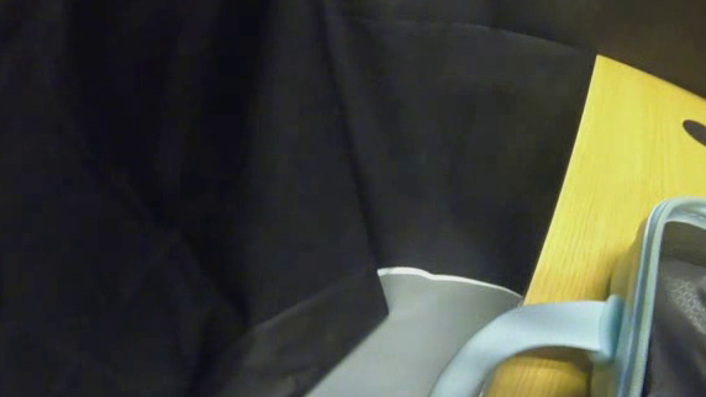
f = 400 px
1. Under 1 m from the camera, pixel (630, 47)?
Yep
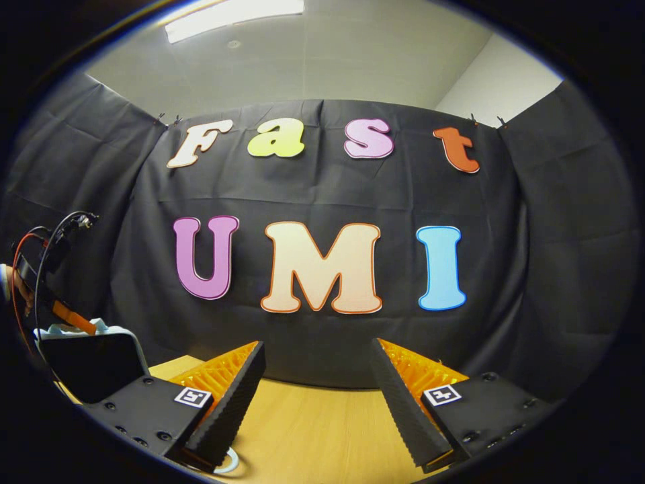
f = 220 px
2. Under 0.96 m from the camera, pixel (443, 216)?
Yep
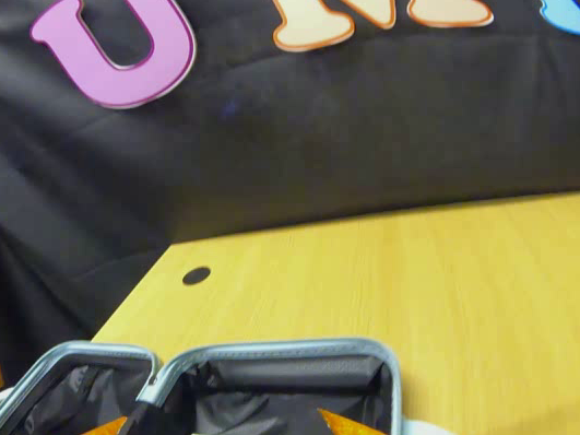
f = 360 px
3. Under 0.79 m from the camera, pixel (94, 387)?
Yep
